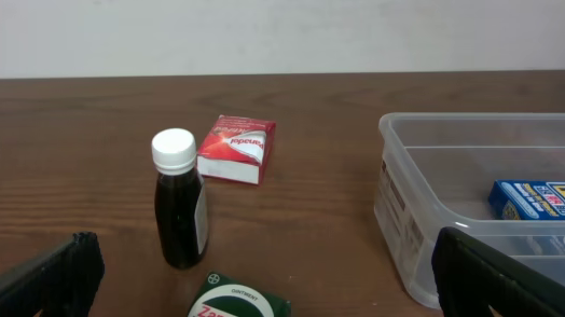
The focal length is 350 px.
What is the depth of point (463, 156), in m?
0.32
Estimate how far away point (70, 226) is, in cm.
31.9
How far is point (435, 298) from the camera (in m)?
0.25
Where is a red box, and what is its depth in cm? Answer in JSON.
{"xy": [238, 142], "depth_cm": 37.5}
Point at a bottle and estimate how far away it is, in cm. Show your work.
Pixel: (181, 194)
Opposite edges: (154, 200), (205, 196)
Apparent span = √((205 − 154)² + (200 − 196)²) = 51 px
Real span ≈ 3.9 cm
Depth = focal length × real span / apparent span = 350 × 3.9 / 51 = 26.8 cm
